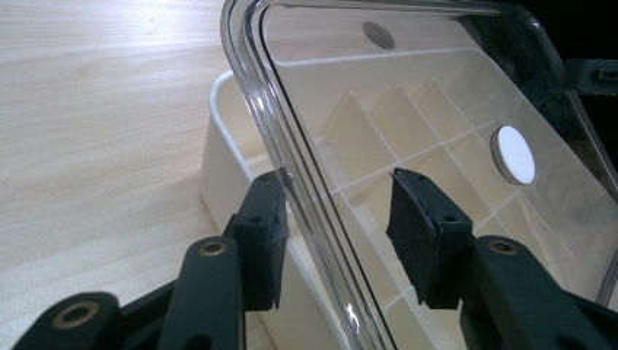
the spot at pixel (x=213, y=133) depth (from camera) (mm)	141
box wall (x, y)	(x=219, y=153)
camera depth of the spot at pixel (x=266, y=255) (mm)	74
